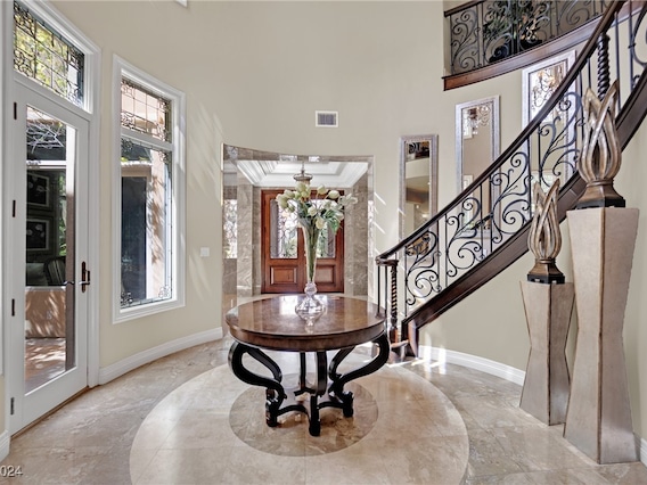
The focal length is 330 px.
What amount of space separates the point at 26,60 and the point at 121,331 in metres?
2.26

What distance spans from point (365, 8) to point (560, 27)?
107 inches

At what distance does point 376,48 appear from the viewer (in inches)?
176

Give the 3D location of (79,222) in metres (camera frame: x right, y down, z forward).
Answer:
(-2.00, -0.16, 2.67)

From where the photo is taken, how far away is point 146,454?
6.35ft

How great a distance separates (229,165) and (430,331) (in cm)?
486

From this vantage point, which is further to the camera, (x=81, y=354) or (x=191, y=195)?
(x=191, y=195)

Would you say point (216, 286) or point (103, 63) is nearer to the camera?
point (103, 63)

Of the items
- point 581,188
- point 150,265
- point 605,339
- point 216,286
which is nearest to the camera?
point 605,339

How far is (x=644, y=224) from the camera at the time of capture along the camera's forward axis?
6.13 ft

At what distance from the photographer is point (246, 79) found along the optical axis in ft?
13.8

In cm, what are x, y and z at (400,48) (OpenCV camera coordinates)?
(104, -263, 445)

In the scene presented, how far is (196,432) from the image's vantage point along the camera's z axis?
2.16 meters

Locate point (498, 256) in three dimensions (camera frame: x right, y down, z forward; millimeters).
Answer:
(1550, 126, 2916)

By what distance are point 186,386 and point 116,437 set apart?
75cm

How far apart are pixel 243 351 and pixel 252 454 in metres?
0.58

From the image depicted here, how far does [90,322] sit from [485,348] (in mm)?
3511

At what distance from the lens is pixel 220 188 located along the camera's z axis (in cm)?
415

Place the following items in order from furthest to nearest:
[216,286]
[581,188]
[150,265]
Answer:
[216,286], [150,265], [581,188]

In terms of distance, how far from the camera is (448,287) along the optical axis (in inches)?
127

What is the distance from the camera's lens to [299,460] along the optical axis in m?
1.87

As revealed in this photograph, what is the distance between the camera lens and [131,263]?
330 centimetres

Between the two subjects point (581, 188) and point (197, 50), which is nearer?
point (581, 188)
